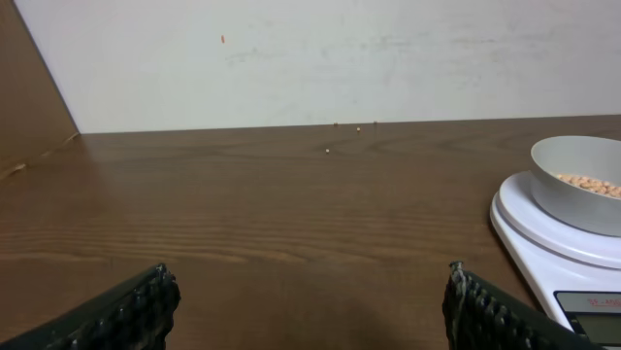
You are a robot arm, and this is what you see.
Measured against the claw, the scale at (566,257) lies right.
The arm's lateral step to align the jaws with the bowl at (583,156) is 28.7 cm to the right.
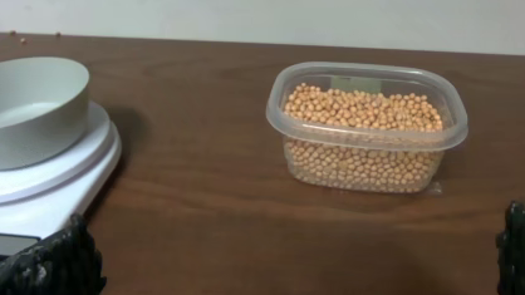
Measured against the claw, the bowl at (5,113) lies left.
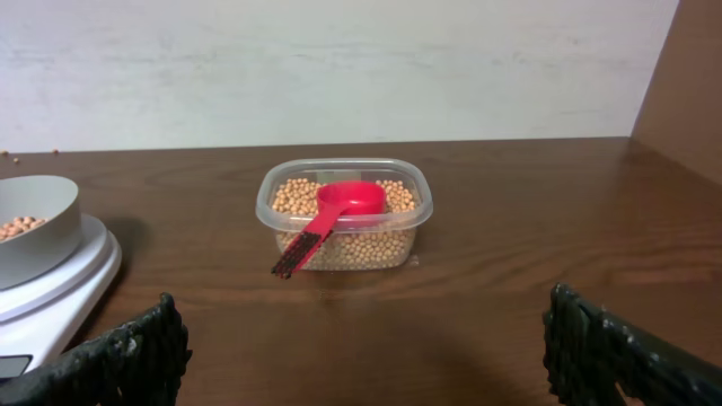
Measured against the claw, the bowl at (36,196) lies left.
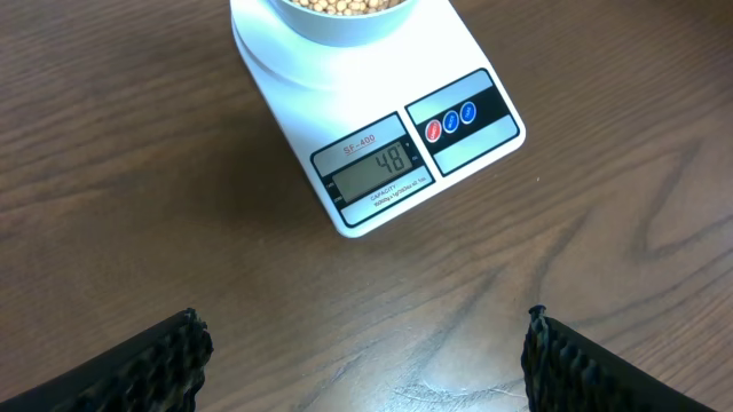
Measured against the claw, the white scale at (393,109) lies right.
